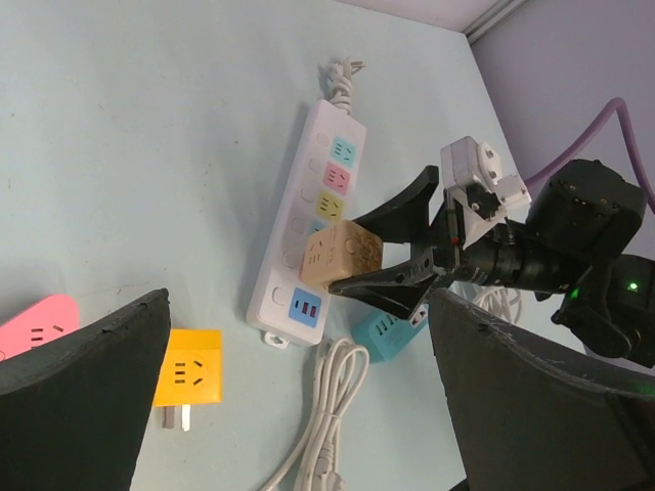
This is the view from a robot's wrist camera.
Question: Which way should the yellow cube adapter be pushed to move it toward the nearest side edge of the photo, left or right?
1: right
2: left
Answer: 2

Question: Were the yellow cube adapter exchanged with an item placed at the very middle of the picture, in which direction, left or right, would the yellow cube adapter be carried?
1: right
2: left
Answer: 1

Question: If the gripper slid straight sideways into the teal power strip at (382, 332), which side of the teal power strip at (382, 332), as the camera sees it, would take the hit, right or left?
1: right
2: left
Answer: 2

